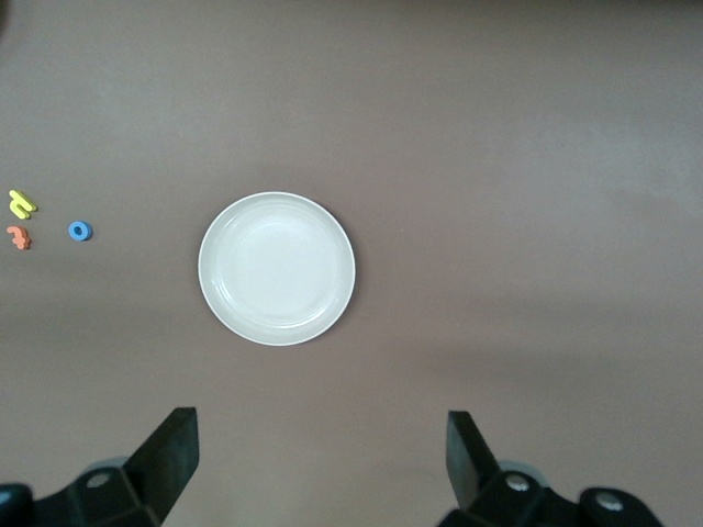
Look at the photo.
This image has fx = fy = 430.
What's the range from the camera to pixel (664, 275) (cm)? 55.3 cm
Not the pixel distance, the real one: how far is pixel (664, 275) from pixel (153, 29) (cm)? 71.7 cm
how far away is pixel (282, 73) from the camera in this shot
(in cm) 51.7 cm
What's the camera depth reading for pixel (613, 67) (cm)? 51.1 cm
